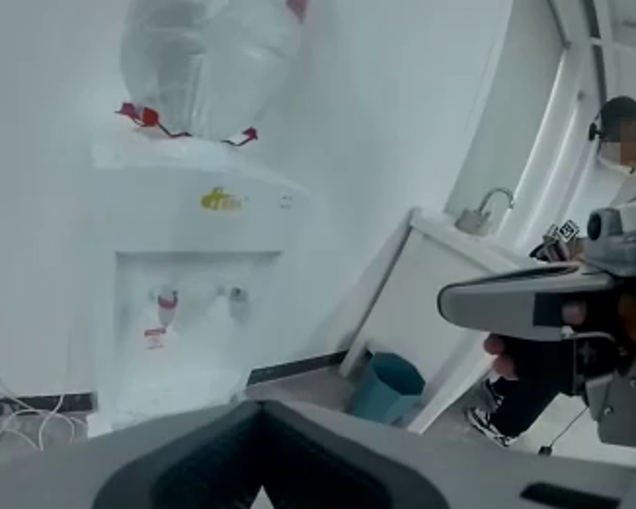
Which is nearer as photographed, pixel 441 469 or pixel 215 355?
pixel 441 469

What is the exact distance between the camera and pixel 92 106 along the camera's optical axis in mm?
391

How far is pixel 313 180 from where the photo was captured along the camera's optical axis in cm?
77.8

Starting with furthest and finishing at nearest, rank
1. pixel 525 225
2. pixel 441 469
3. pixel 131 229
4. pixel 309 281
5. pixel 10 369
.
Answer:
pixel 525 225, pixel 309 281, pixel 10 369, pixel 131 229, pixel 441 469

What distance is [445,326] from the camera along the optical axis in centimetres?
105.5

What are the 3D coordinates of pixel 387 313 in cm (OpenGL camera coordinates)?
(29.3, -24.3, -123.1)

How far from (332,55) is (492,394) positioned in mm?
1889

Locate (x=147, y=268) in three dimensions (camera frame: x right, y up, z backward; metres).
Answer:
(-0.220, -0.018, -0.339)

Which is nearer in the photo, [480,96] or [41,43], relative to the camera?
[41,43]

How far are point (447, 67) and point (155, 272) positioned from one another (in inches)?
41.94

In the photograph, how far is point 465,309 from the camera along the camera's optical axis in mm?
184

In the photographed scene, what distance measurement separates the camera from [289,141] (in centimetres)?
67.8

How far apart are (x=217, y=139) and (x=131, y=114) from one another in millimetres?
130

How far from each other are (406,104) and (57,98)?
0.890 metres

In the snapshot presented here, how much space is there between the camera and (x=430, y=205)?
1.192 metres

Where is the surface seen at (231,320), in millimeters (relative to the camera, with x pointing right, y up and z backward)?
(-150, -118, -492)

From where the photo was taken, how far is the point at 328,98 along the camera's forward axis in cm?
68.3

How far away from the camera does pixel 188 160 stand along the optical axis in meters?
0.306

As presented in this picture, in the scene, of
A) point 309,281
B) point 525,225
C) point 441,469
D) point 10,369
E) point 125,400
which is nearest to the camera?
point 441,469

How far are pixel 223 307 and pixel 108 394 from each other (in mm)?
236

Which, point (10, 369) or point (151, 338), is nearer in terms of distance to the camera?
point (151, 338)

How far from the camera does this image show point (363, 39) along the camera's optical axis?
0.658 metres

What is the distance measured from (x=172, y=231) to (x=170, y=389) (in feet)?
1.050
